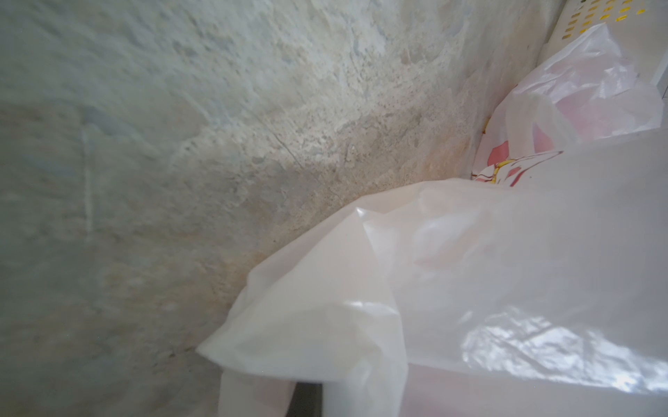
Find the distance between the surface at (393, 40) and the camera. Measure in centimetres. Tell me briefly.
Roughly 10.4 cm.

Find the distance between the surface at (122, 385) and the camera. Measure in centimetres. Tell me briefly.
Roughly 6.5 cm.

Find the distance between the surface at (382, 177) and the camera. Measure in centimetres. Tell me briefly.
Roughly 12.7 cm.

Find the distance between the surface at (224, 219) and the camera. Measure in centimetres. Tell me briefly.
Roughly 7.3 cm.

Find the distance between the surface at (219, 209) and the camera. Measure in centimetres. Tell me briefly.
Roughly 7.1 cm.

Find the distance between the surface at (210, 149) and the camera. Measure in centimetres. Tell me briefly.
Roughly 6.5 cm.

